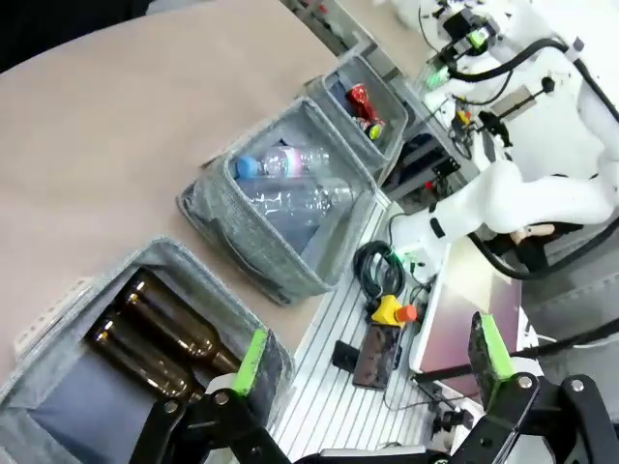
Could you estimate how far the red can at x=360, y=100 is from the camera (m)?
0.814
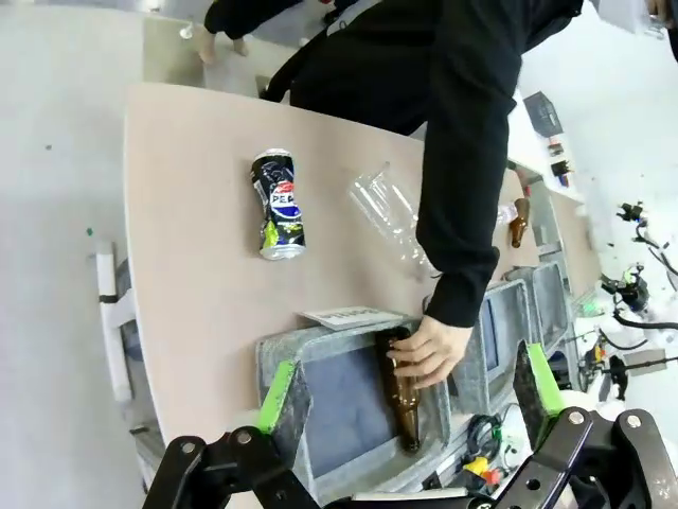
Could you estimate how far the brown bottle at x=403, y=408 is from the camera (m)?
0.542
